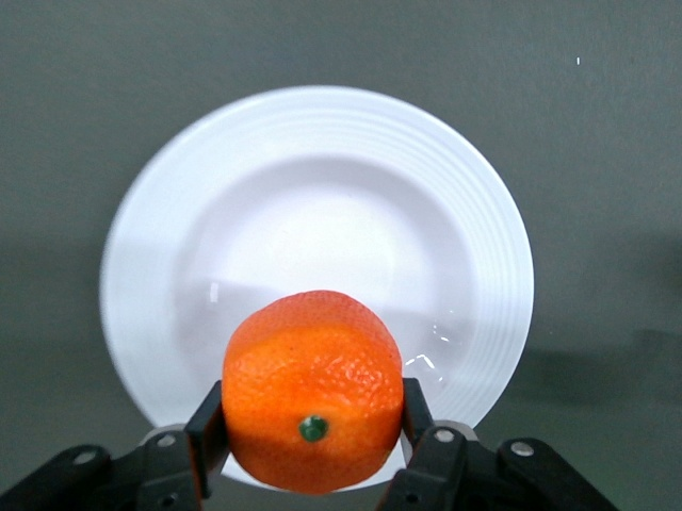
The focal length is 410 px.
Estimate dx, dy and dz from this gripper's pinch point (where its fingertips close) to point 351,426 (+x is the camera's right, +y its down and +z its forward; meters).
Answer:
(0.012, -0.012, -0.040)

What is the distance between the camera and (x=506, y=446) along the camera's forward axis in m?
0.11

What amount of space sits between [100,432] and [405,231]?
0.22 m

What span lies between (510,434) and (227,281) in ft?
0.70

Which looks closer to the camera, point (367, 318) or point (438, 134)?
point (367, 318)

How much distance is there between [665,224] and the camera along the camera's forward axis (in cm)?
25.1

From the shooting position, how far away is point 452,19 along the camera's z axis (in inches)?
8.41

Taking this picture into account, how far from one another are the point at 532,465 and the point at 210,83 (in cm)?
21.4

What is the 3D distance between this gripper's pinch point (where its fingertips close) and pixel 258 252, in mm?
95

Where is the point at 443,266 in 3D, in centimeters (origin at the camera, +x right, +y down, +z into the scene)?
(5.5, 0.4, 22.9)

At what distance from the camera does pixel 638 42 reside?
0.735 ft

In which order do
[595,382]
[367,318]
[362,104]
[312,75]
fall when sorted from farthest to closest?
[595,382] → [312,75] → [362,104] → [367,318]

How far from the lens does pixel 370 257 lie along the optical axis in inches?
9.15

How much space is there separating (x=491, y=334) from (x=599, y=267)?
0.09m

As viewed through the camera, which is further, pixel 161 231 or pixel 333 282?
pixel 333 282

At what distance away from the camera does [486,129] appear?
0.23 metres

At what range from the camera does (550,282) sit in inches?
9.98

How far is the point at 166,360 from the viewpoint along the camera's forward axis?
21.5cm

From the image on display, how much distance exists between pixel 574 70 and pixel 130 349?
0.916ft

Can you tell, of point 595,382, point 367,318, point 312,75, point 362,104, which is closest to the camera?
point 367,318

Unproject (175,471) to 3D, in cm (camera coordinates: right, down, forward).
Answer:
(-4.0, 5.0, 9.6)

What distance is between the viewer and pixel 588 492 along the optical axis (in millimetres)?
90

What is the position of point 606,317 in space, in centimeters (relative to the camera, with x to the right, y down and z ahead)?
(16.8, 3.7, 26.2)

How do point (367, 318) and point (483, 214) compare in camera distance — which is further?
point (483, 214)

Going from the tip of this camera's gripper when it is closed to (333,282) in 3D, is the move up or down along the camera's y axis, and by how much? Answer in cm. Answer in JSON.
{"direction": "up", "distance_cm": 5.0}

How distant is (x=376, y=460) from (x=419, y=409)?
22 millimetres

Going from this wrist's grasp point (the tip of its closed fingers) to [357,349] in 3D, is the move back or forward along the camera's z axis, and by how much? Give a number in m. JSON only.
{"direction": "back", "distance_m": 0.033}
